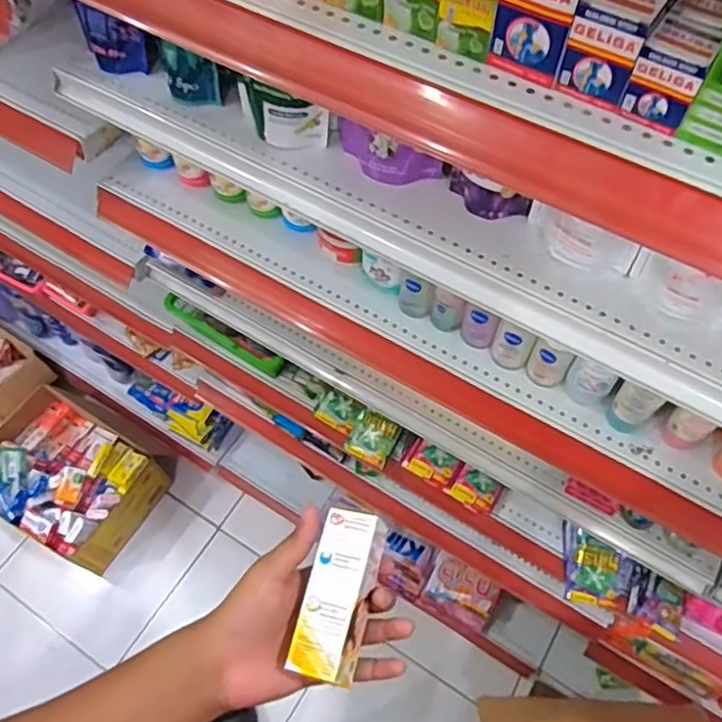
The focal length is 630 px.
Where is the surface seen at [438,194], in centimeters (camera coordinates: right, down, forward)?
(7.1, -15.3, 58.5)

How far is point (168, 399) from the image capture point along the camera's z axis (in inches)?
63.33

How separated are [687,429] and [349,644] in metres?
0.377

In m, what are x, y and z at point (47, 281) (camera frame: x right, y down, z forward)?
(-0.688, -0.174, 1.389)

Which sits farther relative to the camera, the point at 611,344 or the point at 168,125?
the point at 168,125

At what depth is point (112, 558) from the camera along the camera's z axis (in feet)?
5.001

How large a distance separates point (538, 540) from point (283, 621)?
0.564m

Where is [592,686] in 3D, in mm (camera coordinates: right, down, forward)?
(486, 684, 1327)

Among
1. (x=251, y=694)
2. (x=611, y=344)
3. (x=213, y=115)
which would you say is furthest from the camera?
(x=213, y=115)

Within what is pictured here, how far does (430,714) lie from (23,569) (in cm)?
105.0

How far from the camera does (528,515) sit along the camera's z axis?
94.3cm

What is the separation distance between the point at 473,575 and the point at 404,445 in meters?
0.548

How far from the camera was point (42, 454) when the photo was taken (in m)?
1.552

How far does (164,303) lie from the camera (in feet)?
3.377

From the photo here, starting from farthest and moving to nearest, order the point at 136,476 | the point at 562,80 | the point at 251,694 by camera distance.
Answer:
1. the point at 136,476
2. the point at 251,694
3. the point at 562,80

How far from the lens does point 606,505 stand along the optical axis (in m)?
0.761

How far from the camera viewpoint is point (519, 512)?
94.7 cm

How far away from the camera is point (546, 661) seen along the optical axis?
53.91 inches

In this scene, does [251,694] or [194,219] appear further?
[194,219]

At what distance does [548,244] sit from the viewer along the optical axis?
553 mm

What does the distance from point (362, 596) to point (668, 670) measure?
2.700 ft

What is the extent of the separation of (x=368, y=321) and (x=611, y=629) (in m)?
0.711

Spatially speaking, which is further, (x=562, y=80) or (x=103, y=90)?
(x=103, y=90)
